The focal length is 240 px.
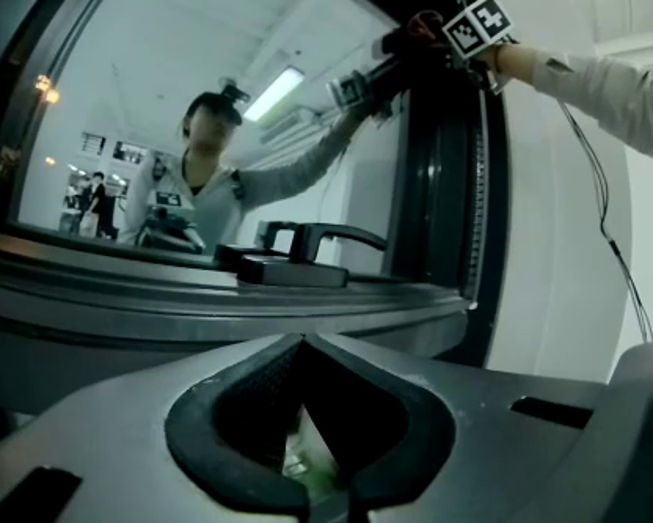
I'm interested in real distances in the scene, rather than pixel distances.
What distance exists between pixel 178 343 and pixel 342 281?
0.17 m

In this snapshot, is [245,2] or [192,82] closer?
[245,2]

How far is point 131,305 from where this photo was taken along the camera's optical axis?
4.23 inches

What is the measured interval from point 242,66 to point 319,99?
3.154ft

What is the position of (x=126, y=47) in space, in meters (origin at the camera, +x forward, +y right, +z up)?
(1.315, -2.064, 2.165)

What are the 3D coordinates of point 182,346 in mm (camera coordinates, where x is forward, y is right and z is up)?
(134, -89, -57)

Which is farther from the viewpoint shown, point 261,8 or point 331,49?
point 331,49

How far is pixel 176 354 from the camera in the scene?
0.436 feet

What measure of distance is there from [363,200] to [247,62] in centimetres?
223.2

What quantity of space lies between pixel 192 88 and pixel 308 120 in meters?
1.54

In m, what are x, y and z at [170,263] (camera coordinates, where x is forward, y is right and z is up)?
(0.210, -0.156, -0.006)

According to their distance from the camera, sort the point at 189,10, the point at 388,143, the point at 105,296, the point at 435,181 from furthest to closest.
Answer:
the point at 189,10 → the point at 388,143 → the point at 435,181 → the point at 105,296

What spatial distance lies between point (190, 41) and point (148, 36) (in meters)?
0.47

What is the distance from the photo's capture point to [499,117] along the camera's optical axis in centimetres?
38.1

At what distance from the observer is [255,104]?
7.080 ft

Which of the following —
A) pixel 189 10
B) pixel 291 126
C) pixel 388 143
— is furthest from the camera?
pixel 291 126

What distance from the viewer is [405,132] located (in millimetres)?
518

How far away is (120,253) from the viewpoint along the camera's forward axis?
0.602 ft

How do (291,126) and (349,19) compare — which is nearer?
(349,19)

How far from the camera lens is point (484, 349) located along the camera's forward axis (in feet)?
1.36

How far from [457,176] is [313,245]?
364 mm

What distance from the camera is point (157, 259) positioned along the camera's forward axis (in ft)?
0.67

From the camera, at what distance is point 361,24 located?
4.255ft
